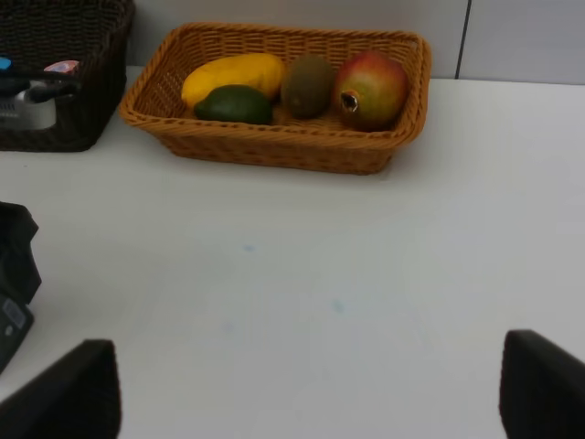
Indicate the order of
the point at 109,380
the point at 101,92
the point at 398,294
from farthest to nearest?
the point at 101,92 → the point at 398,294 → the point at 109,380

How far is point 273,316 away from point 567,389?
0.362 metres

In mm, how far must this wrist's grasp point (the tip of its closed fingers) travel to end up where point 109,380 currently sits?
43

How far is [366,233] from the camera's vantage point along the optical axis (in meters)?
0.502

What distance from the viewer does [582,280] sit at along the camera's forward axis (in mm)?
449

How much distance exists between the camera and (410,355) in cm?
41.5

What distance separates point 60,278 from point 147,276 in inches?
3.11

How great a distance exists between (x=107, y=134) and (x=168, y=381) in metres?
0.336

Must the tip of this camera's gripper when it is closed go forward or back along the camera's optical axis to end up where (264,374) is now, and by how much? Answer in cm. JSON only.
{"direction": "forward", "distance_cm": 29.4}

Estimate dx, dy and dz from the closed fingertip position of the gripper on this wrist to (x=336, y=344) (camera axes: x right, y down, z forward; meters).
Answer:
(0.031, 0.063, 0.307)

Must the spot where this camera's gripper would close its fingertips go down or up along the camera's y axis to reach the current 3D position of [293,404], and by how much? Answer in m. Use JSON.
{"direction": "down", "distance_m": 0.099}

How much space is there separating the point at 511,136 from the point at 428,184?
0.115 m

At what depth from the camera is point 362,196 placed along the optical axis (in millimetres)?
536

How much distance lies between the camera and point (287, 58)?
66.3 cm

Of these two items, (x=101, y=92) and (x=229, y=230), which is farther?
(x=101, y=92)

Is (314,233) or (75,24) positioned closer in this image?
(314,233)

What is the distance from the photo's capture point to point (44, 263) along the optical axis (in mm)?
510

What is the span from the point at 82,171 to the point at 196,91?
5.90 inches

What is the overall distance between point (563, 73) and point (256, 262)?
435 millimetres

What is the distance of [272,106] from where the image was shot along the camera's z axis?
2.111ft

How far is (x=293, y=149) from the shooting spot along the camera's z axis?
1.762 ft

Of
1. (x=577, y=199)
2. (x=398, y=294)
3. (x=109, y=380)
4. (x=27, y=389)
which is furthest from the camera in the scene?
(x=577, y=199)

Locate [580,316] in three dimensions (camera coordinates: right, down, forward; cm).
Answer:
(22.3, 7.2, 42.6)

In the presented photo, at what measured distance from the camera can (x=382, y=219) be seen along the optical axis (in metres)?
0.513

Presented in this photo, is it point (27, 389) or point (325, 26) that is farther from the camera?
point (325, 26)

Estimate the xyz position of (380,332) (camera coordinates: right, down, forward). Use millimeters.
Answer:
(71, 85, 431)

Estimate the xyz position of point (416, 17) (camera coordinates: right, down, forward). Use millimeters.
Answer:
(145, -235, 637)
